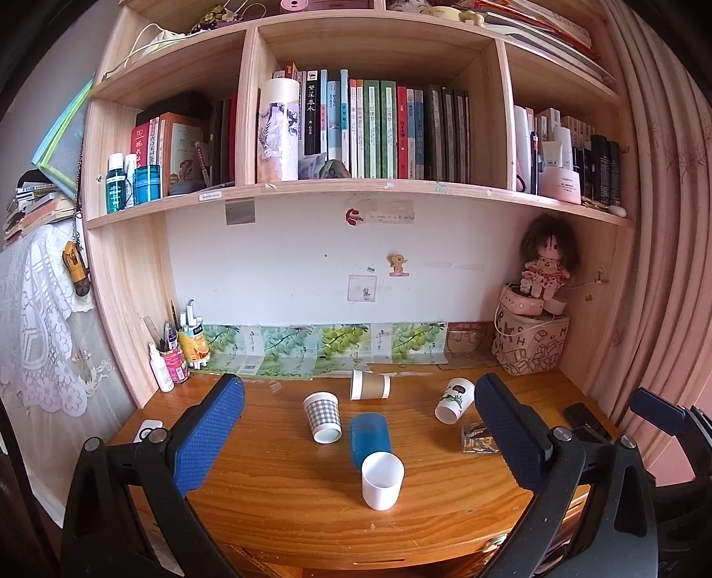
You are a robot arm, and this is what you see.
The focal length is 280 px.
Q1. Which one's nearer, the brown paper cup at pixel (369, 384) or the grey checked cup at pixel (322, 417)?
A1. grey checked cup

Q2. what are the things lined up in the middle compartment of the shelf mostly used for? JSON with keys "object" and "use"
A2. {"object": "books", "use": "reading"}

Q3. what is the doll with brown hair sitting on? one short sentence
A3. The doll is on top of a patterned container at the right side of the desk.

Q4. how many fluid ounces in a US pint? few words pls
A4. 16 US fluid ounces

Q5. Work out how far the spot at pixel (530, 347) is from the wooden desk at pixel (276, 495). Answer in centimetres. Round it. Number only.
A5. 67

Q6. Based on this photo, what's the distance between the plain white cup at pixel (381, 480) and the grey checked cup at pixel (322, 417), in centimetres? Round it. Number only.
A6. 19

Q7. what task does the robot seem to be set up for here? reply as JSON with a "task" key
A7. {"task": "picking up or arranging the cups on the desk"}

